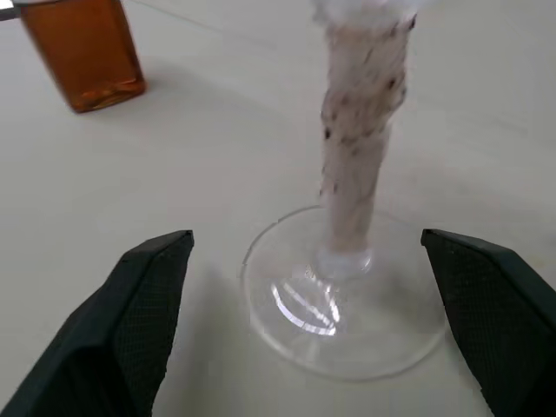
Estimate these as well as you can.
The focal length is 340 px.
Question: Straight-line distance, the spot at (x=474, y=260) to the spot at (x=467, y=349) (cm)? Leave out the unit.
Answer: 2.1

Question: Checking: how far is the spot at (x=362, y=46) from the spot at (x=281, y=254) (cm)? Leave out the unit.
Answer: 8.2

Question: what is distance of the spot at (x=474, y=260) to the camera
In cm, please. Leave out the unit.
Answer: 7.6

